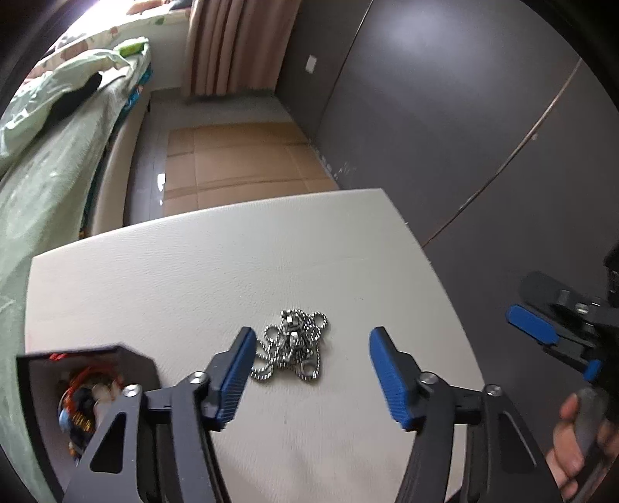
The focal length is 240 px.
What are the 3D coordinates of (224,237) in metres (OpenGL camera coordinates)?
(-0.075, 0.028, -0.197)

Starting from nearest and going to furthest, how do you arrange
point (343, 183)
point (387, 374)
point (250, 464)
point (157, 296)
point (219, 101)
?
point (387, 374)
point (250, 464)
point (157, 296)
point (343, 183)
point (219, 101)

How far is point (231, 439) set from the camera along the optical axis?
125mm

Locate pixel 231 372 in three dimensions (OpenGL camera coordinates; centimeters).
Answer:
(-3.0, -3.9, -8.0)

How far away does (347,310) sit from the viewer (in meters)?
0.196

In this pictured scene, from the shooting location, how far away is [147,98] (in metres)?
0.767

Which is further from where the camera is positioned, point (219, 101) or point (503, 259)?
point (219, 101)

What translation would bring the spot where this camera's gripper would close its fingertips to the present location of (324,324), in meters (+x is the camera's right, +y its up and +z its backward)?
(0.010, -0.008, -0.053)

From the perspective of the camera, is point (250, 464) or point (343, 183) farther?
point (343, 183)

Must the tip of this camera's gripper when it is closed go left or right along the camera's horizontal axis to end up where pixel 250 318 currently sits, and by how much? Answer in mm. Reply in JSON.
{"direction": "left", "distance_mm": 45}

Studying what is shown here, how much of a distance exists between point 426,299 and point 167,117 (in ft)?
4.688

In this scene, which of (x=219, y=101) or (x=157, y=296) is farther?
(x=219, y=101)

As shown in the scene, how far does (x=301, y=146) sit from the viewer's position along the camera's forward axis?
40.76 inches

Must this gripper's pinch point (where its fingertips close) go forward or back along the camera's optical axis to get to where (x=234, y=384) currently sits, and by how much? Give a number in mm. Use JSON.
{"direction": "back", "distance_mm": 52}

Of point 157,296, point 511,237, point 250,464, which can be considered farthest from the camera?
point 511,237

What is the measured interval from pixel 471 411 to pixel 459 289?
600 millimetres

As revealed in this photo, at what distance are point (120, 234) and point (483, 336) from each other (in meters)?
0.740

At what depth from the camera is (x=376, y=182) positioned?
747mm

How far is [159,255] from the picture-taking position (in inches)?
6.72

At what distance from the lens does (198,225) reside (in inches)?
7.66

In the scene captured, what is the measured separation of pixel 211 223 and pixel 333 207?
12.5 centimetres

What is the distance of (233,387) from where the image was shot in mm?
77

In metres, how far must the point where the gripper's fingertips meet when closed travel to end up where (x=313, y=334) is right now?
0.047

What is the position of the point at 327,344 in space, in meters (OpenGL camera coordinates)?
(0.013, -0.058, -0.178)

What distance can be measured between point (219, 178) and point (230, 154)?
0.532 ft

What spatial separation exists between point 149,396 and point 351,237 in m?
0.213

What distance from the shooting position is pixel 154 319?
0.483 ft
